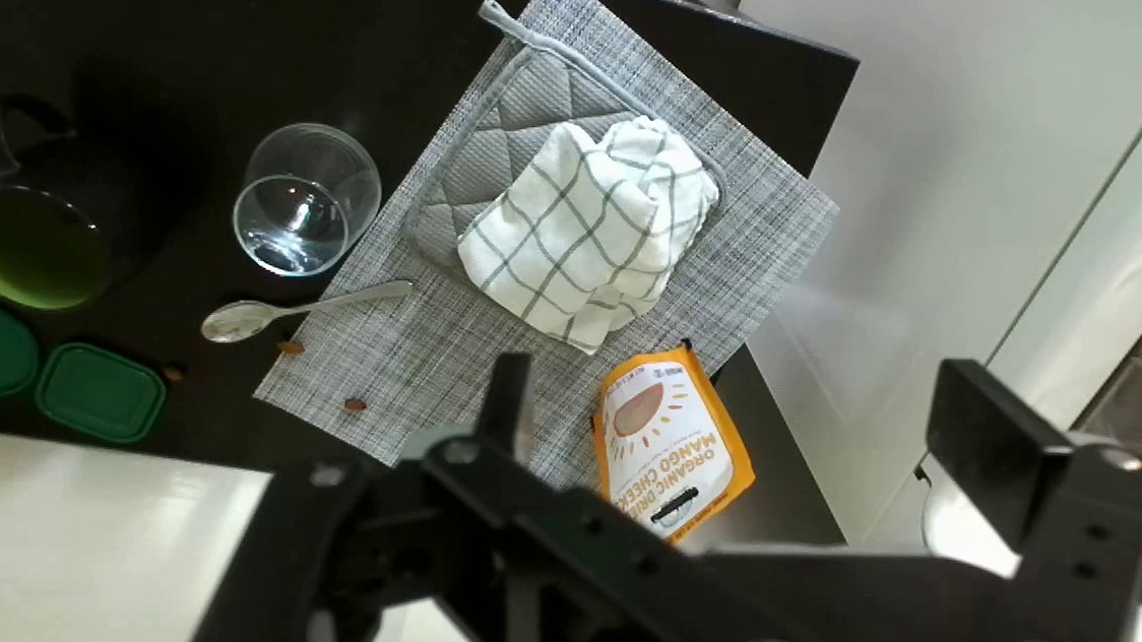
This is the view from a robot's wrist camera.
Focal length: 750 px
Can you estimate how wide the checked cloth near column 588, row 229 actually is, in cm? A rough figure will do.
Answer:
Around 18 centimetres.
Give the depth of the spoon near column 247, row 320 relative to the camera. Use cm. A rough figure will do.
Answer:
Around 61 centimetres.
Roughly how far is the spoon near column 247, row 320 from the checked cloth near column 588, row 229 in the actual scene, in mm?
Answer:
Around 299 millimetres.
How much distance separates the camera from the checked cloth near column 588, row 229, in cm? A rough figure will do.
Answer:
Around 53 centimetres.
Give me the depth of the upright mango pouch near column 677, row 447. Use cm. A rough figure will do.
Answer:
Around 58 centimetres.
